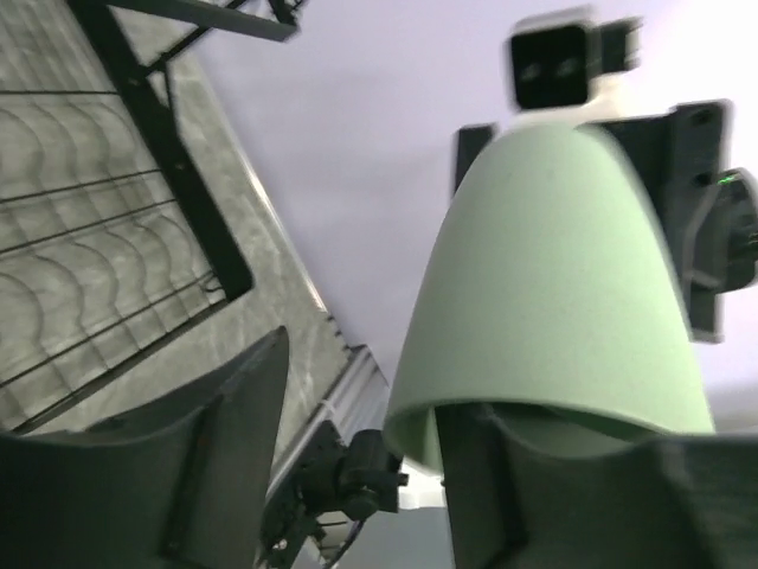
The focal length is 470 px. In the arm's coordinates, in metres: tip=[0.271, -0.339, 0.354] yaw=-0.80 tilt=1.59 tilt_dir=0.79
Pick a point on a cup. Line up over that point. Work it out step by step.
Cup: at (557, 272)
Going straight down, the gripper lands: left of the picture
Gap right in the picture ≈ -0.007 m, ignoring height (the point only appears right of the landing spot because of the viewpoint)
Gap up in the picture ≈ -0.007 m
Picture right, in the arm's axes = (cos(yaw), sin(yaw)) = (cos(-0.80), sin(-0.80)) = (0.697, -0.717)
Picture up, in the arm's axes = (-sin(yaw), cos(yaw)) = (0.717, 0.697)
Move = gap right × picture right + gap up × picture up = -0.007 × (0.697, -0.717) + (-0.007) × (0.717, 0.697) = (-0.010, 0.000) m
Target = tip + move = (0.271, -0.339) + (-0.010, 0.000) = (0.261, -0.339) m
Length of the move = √((-0.010)² + 0.000²) = 0.010 m
Lined up before moving (within 0.02 m)? 0.010 < 0.02, so yes
